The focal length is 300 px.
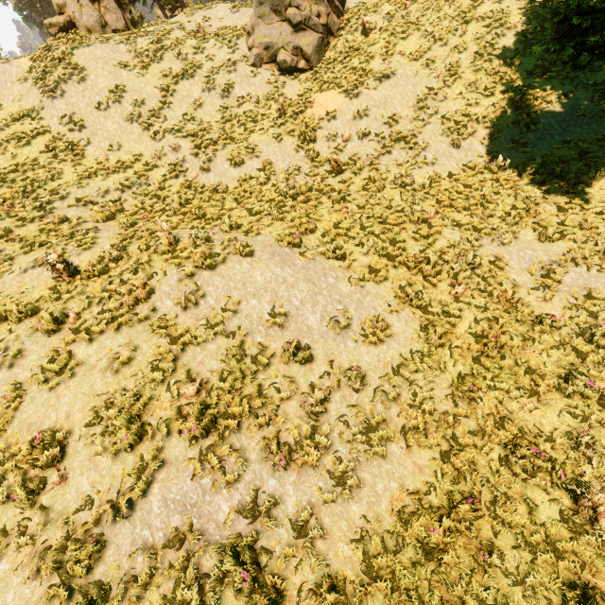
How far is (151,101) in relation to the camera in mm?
13781

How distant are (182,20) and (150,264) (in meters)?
19.2

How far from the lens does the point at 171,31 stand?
53.6ft

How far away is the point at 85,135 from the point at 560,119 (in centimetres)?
1923

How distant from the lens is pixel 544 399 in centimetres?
626

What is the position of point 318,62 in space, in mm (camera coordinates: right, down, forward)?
(754, -11586, 14625)

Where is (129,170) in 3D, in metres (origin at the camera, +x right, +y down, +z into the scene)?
(-7.13, -5.45, 12.50)

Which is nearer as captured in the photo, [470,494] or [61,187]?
[470,494]

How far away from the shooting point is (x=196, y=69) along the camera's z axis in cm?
1452

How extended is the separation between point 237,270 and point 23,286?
5.81 metres

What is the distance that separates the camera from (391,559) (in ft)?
15.3

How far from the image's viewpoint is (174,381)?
6.08 m

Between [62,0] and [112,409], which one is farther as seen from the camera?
[62,0]

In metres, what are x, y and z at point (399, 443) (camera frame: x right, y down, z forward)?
(1.90, 2.77, 5.93)

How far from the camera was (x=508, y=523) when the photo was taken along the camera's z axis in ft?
16.5

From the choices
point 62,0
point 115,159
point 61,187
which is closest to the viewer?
point 61,187

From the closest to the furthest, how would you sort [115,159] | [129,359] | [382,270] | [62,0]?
[129,359] < [382,270] < [115,159] < [62,0]

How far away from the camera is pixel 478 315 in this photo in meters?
7.70

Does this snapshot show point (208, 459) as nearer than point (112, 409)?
Yes

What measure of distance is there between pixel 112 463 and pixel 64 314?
3.83 metres

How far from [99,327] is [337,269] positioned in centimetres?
594

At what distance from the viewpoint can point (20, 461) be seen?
17.4 ft

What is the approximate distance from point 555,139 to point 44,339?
17.2 metres
